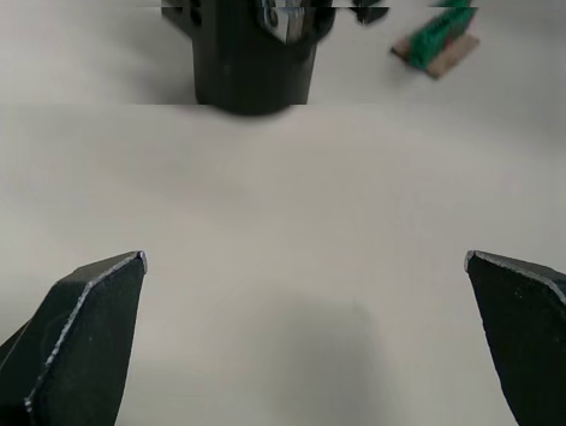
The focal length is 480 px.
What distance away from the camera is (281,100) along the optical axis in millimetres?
188

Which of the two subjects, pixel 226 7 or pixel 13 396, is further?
pixel 226 7

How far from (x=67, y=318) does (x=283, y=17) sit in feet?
0.39

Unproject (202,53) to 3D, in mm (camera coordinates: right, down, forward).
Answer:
(-29, -57, 173)

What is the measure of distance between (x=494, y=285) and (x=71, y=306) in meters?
0.07

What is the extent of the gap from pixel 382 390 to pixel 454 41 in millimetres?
174

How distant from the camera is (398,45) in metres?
0.23

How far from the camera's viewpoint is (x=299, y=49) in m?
0.17

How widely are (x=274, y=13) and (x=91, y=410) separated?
0.408ft

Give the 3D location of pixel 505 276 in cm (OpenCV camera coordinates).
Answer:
(4.0, 1.1, 8.6)

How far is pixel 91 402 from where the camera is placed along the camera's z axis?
0.07 m

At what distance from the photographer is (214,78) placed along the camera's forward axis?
0.18m

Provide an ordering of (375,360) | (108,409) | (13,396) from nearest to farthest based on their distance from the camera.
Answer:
(13,396) → (108,409) → (375,360)

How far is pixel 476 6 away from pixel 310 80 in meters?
0.12

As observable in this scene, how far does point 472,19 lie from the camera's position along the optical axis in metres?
0.24

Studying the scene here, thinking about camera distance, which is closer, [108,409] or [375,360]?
[108,409]

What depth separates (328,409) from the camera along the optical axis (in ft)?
0.39

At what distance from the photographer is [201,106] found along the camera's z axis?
19.6 centimetres

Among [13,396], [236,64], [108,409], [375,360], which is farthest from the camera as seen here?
[236,64]

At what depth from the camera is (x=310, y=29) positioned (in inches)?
6.26

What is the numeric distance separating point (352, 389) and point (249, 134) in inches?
4.18

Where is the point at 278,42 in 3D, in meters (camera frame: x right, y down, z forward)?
(-0.002, -0.056, 0.161)

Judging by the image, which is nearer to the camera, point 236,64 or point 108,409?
point 108,409
